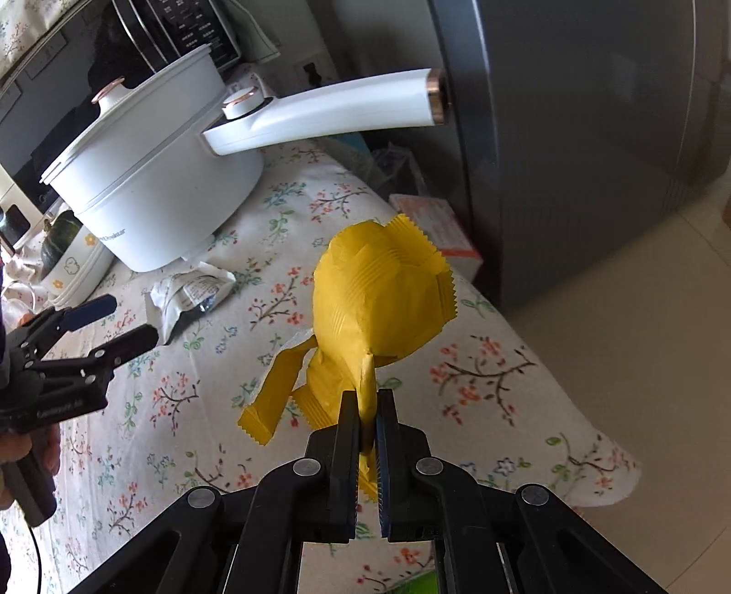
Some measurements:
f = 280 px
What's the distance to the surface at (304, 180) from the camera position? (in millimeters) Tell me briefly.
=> The depth of the surface at (304, 180) is 310 millimeters.
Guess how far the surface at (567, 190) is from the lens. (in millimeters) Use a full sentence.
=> The z-distance from the camera to the surface at (567, 190) is 306 millimeters.
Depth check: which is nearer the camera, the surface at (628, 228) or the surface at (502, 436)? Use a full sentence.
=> When the surface at (628, 228) and the surface at (502, 436) are compared by distance to the camera, the closer is the surface at (502, 436).
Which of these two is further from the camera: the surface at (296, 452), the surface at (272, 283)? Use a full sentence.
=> Ranking the surface at (296, 452) and the surface at (272, 283) by depth, the farther comes out as the surface at (272, 283).
